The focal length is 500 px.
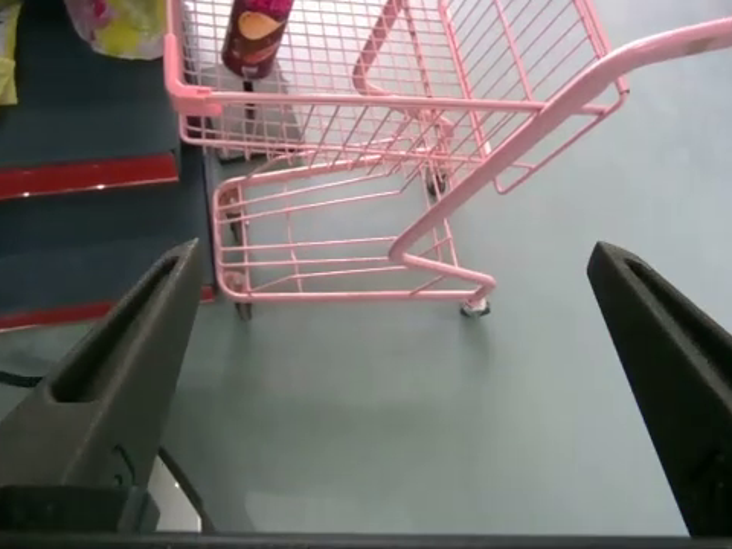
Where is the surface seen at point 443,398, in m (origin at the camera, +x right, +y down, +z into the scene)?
(0.182, 0.298, 1.202)

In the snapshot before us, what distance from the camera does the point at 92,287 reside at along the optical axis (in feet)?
3.261

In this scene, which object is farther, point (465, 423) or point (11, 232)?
point (465, 423)

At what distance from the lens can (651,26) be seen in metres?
1.816

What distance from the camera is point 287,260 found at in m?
1.194

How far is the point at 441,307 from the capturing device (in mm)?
1268

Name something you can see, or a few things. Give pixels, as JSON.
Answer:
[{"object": "cart", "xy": [481, 183]}]

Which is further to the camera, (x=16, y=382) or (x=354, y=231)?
(x=354, y=231)

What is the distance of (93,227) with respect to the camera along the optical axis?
1028 millimetres

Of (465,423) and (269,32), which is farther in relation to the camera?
(465,423)

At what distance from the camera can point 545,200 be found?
1430mm

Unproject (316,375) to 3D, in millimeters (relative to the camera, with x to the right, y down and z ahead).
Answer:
(-116, 234, 1153)

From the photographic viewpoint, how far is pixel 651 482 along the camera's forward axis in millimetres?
1248

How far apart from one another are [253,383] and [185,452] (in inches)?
7.78

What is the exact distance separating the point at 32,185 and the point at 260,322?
587mm

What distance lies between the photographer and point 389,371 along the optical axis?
1194mm

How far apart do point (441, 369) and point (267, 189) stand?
2.048 feet

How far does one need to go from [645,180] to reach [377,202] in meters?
0.853
